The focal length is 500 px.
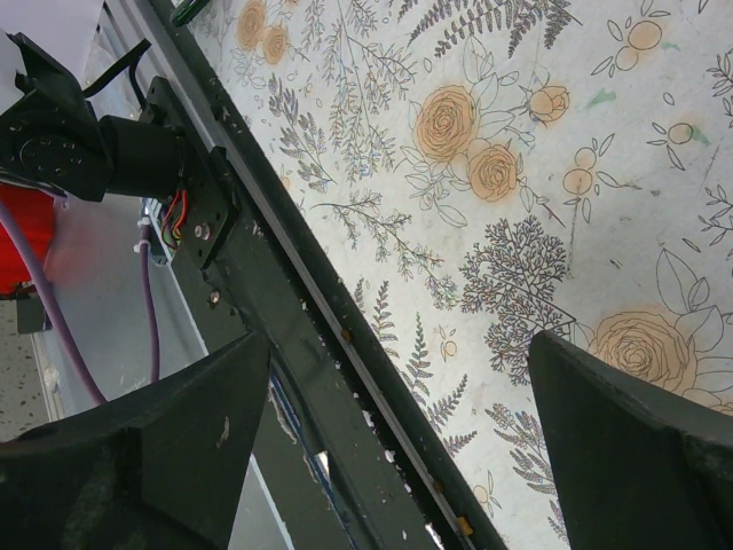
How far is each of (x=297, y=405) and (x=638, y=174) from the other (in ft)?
0.827

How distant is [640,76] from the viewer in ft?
0.622

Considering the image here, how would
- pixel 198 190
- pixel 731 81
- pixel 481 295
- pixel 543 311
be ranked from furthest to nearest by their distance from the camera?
pixel 198 190
pixel 481 295
pixel 543 311
pixel 731 81

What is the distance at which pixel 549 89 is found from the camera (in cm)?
21.7

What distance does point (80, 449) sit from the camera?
0.219ft

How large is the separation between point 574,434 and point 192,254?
38.3cm

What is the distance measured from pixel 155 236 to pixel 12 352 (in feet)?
6.977

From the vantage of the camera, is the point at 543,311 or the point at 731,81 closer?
the point at 731,81

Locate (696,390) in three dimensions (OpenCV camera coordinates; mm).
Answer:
(123, 43, 174)

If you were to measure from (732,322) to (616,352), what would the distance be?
4.3 centimetres

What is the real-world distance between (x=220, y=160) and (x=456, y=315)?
257 mm

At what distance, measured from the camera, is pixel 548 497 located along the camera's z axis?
215 mm

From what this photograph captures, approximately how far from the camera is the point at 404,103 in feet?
0.907

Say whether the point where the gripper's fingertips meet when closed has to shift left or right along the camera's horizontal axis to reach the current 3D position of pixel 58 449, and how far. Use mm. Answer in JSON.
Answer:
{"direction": "left", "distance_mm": 49}

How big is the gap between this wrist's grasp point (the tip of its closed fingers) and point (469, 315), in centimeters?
10.5

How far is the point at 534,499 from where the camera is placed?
8.65 inches

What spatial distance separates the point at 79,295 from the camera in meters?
0.666

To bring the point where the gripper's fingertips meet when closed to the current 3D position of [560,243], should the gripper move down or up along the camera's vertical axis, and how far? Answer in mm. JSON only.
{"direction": "up", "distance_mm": 34}

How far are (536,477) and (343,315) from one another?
153 millimetres

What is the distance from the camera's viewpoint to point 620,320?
0.637ft

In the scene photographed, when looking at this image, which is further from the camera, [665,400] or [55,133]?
[55,133]

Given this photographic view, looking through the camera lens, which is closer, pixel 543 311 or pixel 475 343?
pixel 543 311

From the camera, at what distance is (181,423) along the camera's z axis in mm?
94

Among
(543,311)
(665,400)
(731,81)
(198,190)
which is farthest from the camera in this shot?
(198,190)

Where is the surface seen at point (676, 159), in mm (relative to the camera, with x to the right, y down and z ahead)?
(118, -44, 180)

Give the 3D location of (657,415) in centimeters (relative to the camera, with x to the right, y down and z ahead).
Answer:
(4.9, 2.3, 7.9)

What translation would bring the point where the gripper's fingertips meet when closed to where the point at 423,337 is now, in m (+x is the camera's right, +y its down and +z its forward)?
(0.021, 0.014, 0.117)
